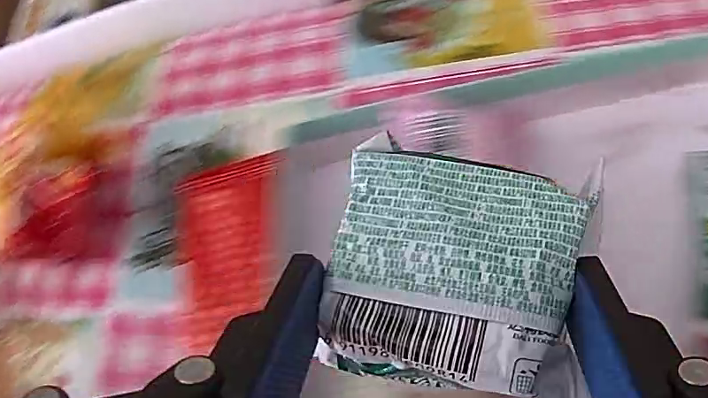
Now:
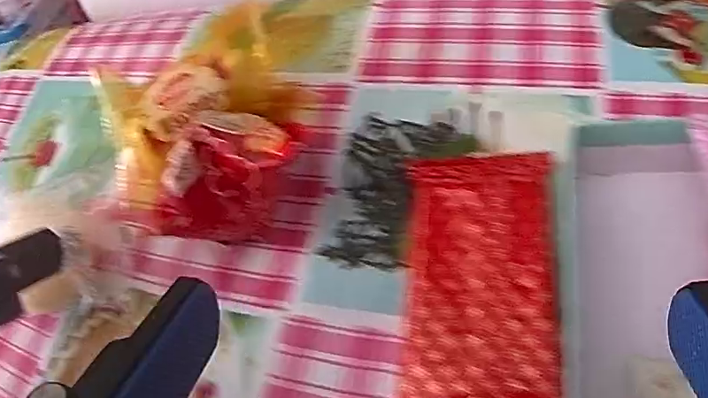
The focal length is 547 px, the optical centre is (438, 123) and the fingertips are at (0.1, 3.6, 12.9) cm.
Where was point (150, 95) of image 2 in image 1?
out of view
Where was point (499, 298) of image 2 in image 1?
[253, 273]
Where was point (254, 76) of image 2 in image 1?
[72, 128]
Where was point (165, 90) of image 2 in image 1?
[6, 152]
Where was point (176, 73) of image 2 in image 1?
[14, 136]
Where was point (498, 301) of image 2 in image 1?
[252, 275]
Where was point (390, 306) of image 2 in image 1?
[182, 293]
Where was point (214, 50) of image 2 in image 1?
[41, 113]
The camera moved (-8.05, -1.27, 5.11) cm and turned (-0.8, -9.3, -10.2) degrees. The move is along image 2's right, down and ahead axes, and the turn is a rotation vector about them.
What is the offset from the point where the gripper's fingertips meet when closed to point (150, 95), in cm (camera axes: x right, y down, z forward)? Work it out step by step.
In image 1: out of view, so can't triangulate
Estimated depth ≈ 22.7 cm
Right of the camera ≈ -13.3 cm
Down from the camera ≈ -1.3 cm
From the fingertips = (right, down, depth) - fingertips = (-13.3, -1.3, 22.7) - (0.1, 3.6, 12.9) = (-13.4, -4.9, 9.8) cm
Would the fingertips close on that exact spot? no
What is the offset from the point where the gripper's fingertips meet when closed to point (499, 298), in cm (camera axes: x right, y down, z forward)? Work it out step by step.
In image 1: (253, 273)
Lens distortion: too large to triangulate
Estimated depth ≈ 19.0 cm
Right of the camera ≈ 2.2 cm
Down from the camera ≈ 6.3 cm
From the fingertips = (right, down, depth) - fingertips = (2.2, 6.3, 19.0) - (0.1, 3.6, 12.9) = (2.1, 2.7, 6.1) cm
Would the fingertips close on that exact spot? no
